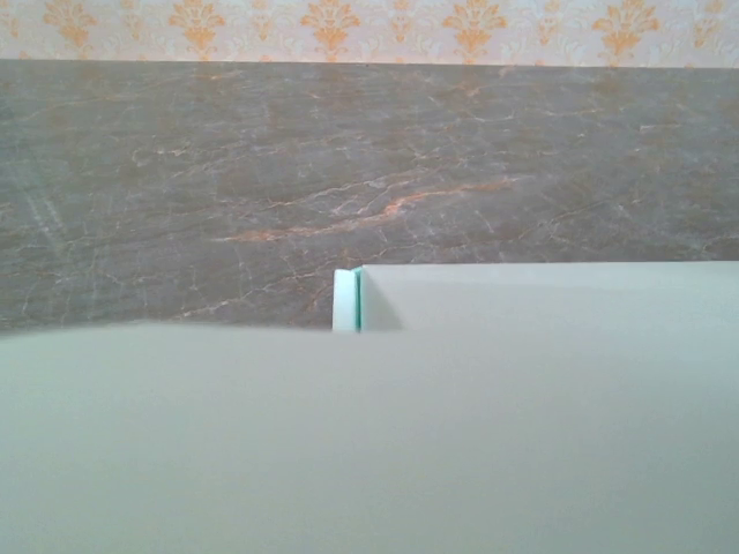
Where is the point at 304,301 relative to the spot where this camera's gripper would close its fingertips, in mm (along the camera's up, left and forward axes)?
(24, 27, 106)

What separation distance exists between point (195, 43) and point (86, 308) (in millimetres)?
395

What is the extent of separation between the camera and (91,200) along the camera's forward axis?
0.269 meters

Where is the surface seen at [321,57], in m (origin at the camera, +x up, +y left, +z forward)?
(0.234, 0.045, 0.478)

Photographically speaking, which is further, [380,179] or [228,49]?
[228,49]

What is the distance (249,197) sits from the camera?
0.267m

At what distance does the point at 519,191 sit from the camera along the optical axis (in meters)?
0.268

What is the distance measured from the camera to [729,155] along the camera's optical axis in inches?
11.78

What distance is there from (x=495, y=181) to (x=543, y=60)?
26.2 centimetres

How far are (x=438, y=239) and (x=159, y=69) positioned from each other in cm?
39.1

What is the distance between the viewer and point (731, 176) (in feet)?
0.915

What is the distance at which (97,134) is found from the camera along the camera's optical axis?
342 mm

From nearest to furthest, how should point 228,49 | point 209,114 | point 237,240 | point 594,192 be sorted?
1. point 237,240
2. point 594,192
3. point 209,114
4. point 228,49

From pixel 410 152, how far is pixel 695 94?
0.904 ft

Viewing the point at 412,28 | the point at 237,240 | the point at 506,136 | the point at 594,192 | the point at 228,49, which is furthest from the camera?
the point at 228,49

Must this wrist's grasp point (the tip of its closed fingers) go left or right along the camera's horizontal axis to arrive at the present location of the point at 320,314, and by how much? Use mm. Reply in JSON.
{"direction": "left", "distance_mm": 20}

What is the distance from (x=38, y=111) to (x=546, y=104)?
426 mm

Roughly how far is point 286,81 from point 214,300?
0.983 ft

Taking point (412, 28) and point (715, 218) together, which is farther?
point (412, 28)

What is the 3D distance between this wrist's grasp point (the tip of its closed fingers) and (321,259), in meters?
0.138

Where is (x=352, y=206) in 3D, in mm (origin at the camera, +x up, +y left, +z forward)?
(41, 6, 259)

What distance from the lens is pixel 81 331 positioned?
0.613ft

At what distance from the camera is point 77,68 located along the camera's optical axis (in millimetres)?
472

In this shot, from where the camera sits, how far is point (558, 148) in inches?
12.23

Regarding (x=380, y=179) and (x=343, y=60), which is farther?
(x=343, y=60)

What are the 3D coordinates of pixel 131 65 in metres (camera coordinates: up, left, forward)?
(0.227, 0.248, 0.480)
